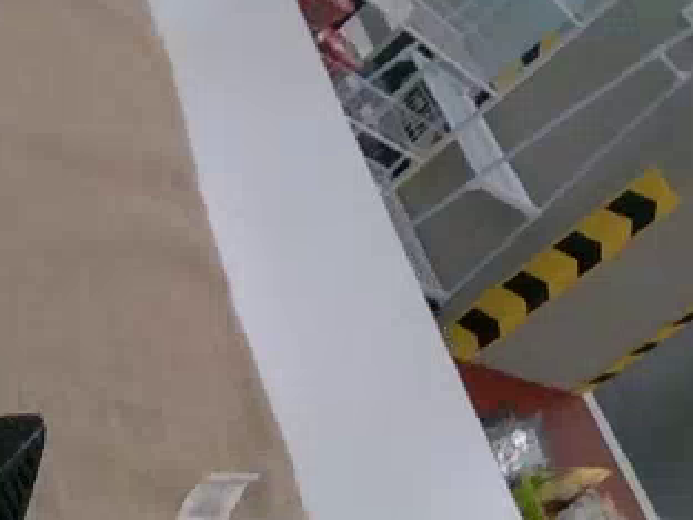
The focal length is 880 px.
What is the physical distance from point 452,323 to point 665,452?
1426 mm

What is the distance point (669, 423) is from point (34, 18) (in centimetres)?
375.3

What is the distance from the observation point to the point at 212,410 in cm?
42.8

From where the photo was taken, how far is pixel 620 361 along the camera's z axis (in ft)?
9.888

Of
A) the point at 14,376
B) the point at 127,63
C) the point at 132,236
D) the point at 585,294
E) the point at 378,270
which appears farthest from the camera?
the point at 585,294

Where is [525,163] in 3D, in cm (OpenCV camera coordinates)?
(53.8, -29.3, 260.5)

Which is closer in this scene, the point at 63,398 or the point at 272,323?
the point at 63,398

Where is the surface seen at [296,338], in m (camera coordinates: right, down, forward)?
(-0.029, 0.046, 0.524)

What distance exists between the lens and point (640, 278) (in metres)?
2.601

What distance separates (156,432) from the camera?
39.2cm

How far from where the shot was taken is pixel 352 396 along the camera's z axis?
0.528 metres

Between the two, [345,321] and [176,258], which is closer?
[176,258]

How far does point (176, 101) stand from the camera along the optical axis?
587 millimetres

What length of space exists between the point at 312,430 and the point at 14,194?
195mm

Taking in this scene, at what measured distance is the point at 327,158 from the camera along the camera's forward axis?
2.371ft

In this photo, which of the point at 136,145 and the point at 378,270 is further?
the point at 378,270

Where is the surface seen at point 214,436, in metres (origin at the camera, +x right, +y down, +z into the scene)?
(-0.061, 0.082, 0.416)

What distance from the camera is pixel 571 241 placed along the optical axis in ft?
8.000

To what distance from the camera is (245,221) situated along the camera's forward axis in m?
0.568

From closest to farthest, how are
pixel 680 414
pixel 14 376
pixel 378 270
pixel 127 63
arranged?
pixel 14 376 < pixel 127 63 < pixel 378 270 < pixel 680 414

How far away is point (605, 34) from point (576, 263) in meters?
0.700

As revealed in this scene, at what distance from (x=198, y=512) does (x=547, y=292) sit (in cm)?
220.8

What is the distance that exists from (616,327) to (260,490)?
2555 mm
